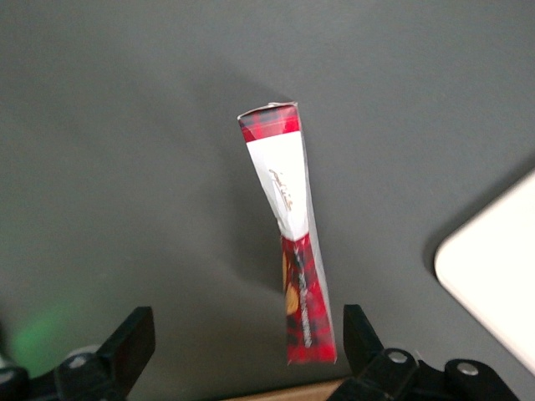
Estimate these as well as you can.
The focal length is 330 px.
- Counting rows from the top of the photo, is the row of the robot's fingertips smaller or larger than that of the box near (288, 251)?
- The row number is larger for the robot's fingertips.
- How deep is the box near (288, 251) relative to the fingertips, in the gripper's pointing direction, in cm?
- Approx. 7.5 cm.
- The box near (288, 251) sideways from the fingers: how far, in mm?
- Probably 26 mm right.
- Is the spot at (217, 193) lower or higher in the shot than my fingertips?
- In the shot, the spot at (217, 193) appears higher than the fingertips.
